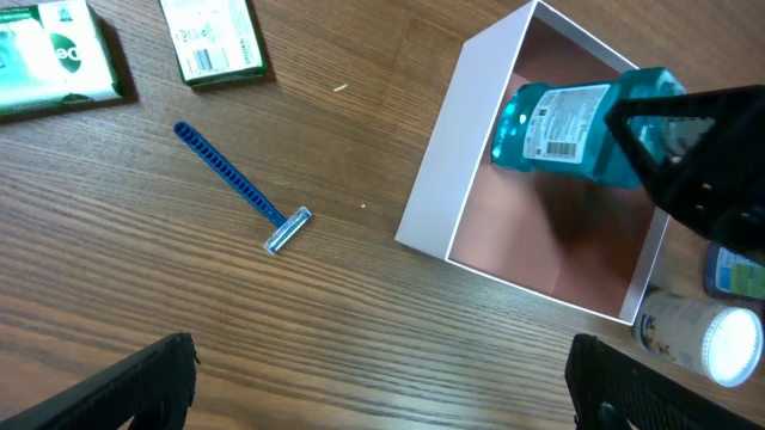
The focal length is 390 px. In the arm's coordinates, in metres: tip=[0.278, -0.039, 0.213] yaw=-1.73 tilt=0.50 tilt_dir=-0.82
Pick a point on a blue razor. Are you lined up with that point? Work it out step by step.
Blue razor: pixel (288, 226)
Where the gripper would land: (290, 239)
Offset right in the image ≈ -0.003 m
Offset up in the image ≈ 0.012 m
Image right, in the arm's axes = (cos(yaw), sin(yaw)) = (cos(-1.73), sin(-1.73)) = (-0.159, -0.987)
Image up, in the arm's axes = (-sin(yaw), cos(yaw)) = (0.987, -0.159)
Move = offset right · image right + offset up · image up = -0.003 · (-0.159, -0.987) + 0.012 · (0.987, -0.159) = (0.012, 0.001) m
Target = tip + move = (0.278, -0.039) + (0.012, 0.001) = (0.290, -0.038) m
Distance to move = √(0.012² + 0.001²) = 0.012 m
Lined up (within 0.02 m)? 0.012 < 0.02, so yes
